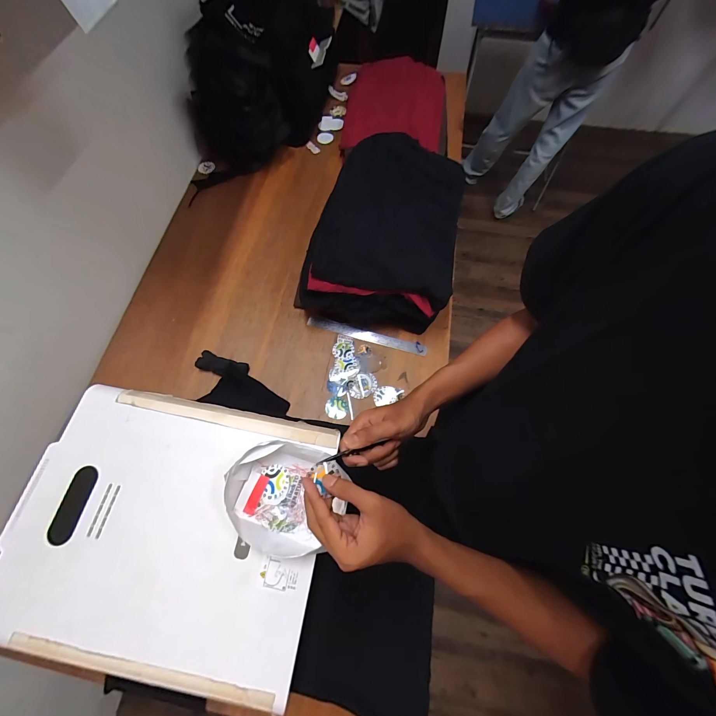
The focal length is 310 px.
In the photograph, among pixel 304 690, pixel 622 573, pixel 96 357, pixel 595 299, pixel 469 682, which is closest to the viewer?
pixel 622 573

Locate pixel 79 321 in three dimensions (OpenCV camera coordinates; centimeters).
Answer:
(-83.0, -10.8, 91.5)

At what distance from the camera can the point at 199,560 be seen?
506 millimetres

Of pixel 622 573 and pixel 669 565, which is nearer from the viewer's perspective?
pixel 669 565

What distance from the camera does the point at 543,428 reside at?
0.534m

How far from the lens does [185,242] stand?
36.01 inches

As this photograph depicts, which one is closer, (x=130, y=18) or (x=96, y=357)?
(x=130, y=18)

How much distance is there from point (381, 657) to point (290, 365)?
602 mm

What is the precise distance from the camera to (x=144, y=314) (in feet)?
2.840

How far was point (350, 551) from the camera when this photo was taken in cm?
31.8

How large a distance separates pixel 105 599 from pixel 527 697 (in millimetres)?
1481

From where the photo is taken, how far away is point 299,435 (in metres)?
0.574

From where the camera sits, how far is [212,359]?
0.771m

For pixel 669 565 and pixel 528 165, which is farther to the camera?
pixel 528 165

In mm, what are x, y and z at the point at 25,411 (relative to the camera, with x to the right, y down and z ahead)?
(-942, 151, 872)

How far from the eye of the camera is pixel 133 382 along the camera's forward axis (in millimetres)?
792

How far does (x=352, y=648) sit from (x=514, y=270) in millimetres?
1890

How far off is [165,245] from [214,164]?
35.5 centimetres

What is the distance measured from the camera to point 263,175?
1044 mm

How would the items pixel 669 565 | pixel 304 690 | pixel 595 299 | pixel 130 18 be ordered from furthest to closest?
pixel 130 18
pixel 304 690
pixel 595 299
pixel 669 565

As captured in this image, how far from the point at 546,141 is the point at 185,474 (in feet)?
7.050

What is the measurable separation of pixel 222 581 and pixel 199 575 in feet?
0.127

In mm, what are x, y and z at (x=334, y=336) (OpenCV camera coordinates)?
(-63, -58, 821)
